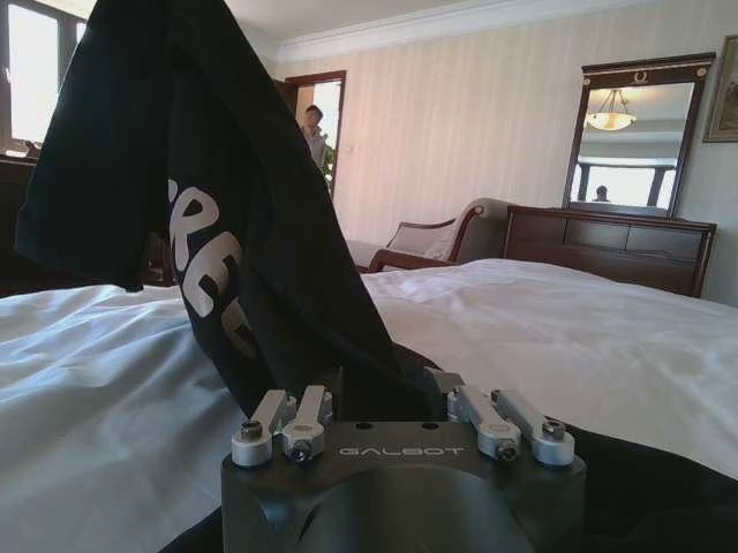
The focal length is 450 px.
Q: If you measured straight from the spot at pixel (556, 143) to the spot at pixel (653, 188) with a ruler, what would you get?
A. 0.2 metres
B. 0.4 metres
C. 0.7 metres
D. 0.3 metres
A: C.
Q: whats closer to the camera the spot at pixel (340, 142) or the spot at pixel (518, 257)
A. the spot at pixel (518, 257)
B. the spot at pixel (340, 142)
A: A.
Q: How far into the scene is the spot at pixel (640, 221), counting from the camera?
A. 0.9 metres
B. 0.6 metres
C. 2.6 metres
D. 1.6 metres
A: C.
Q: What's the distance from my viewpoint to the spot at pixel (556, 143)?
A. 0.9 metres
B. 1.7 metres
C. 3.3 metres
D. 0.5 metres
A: C.
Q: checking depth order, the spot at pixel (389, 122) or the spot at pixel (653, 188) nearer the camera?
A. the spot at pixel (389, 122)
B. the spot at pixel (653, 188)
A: B.
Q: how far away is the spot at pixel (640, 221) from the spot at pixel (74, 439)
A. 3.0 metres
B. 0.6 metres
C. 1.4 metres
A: A.
